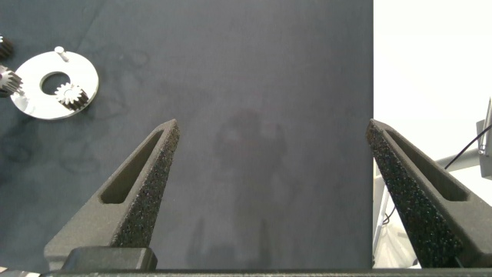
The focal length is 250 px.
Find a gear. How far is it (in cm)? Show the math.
Location: (72, 98)
Endpoints: (64, 105), (80, 88)
Apparent size = √((80 − 64)² + (105 − 88)²) = 23 px
Actual size ≈ 3.9 cm
Distance from the camera = focal length × actual size / apparent size = 250 × 3.9 / 23 = 42.4 cm
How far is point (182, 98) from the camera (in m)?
0.485
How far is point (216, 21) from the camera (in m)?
0.558
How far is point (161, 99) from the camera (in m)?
0.477
